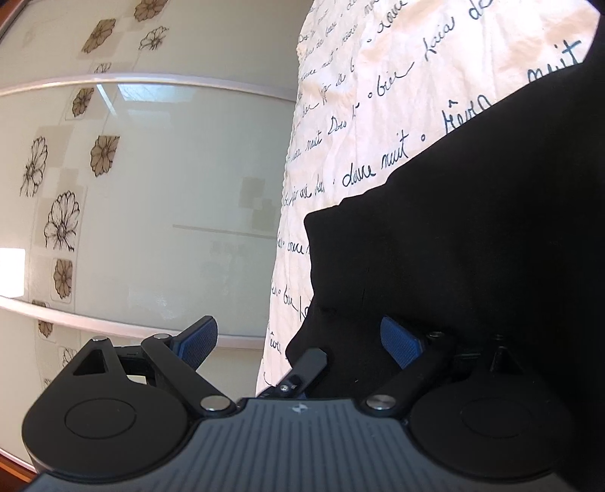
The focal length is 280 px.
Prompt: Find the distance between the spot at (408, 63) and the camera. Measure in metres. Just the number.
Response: 0.16

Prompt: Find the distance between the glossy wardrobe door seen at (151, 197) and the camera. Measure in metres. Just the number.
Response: 0.68

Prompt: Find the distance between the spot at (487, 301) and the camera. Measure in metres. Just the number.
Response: 0.09

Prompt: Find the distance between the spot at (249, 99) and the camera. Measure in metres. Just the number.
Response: 0.77

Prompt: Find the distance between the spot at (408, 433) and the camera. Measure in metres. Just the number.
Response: 0.05

